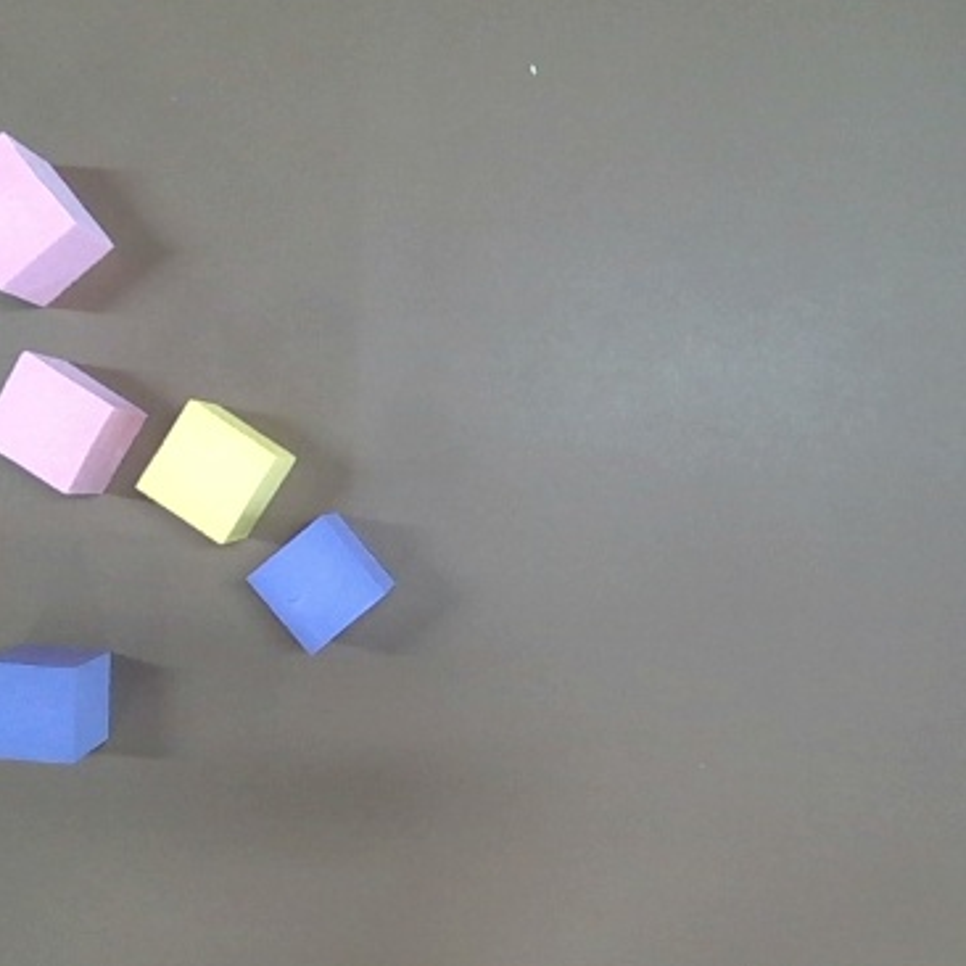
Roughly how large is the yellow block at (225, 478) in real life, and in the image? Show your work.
Actual size ~ 6.7 cm
Edge pixels: (166, 439), (265, 505)
Size in the image = sqrt((265 - 166)**2 + (505 - 439)**2) = 119 px
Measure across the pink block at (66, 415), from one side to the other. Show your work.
Actual size ~ 6.6 cm
Edge pixels: (31, 474), (88, 379)
Size in the image = sqrt((88 - 31)**2 + (474 - 379)**2) = 111 px
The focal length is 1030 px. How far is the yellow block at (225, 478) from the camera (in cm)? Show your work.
Distance = focal length * actual size / size in the image = 1030 * 6.7 / 119 = 58.0 cm
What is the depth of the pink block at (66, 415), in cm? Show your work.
Distance = focal length * actual size / size in the image = 1030 * 6.6 / 111 = 61.2 cm
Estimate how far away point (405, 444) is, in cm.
65.3
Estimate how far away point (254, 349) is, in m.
0.65
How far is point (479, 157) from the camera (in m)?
0.63
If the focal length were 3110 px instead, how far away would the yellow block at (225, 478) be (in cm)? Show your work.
Distance = focal length * actual size / size in the image = 3110 * 6.7 / 119 = 175.1 cm
